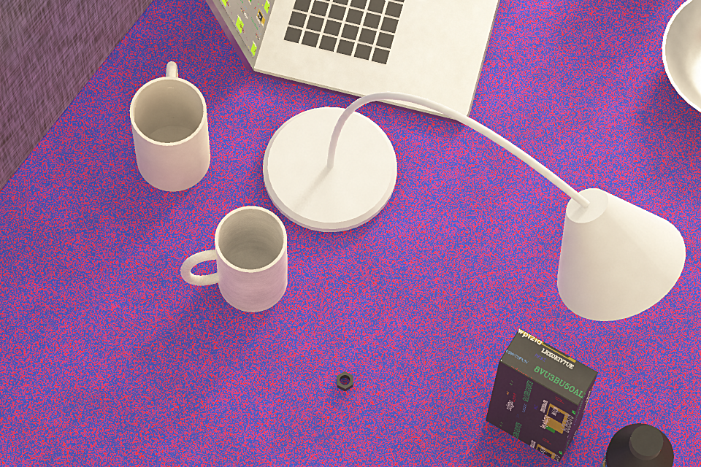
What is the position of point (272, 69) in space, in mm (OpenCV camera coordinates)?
(-82, -171, 2487)

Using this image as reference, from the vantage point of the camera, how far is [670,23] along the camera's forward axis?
8.141 ft

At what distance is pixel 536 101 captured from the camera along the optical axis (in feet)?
8.175

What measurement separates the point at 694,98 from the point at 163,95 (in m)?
0.552

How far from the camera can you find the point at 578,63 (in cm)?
251.0

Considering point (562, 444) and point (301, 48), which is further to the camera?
point (301, 48)

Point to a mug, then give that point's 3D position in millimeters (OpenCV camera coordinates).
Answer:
(170, 122), at (-186, -114, 2461)

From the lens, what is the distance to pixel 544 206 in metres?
2.445

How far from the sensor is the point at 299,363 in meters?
2.373

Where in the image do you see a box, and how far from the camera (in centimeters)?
(539, 395), 221.0 centimeters

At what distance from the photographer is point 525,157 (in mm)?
2124

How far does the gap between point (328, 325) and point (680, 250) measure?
40.1 centimetres

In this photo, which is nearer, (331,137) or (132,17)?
(331,137)

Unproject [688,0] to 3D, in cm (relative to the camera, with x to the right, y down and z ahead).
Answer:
(35.4, -24.4, 249.3)

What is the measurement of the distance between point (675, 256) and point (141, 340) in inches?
21.98

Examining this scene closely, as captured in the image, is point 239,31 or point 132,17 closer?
point 239,31

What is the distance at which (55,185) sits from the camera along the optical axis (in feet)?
8.016

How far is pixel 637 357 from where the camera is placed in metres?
2.383

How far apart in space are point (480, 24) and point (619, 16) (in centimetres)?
15.0
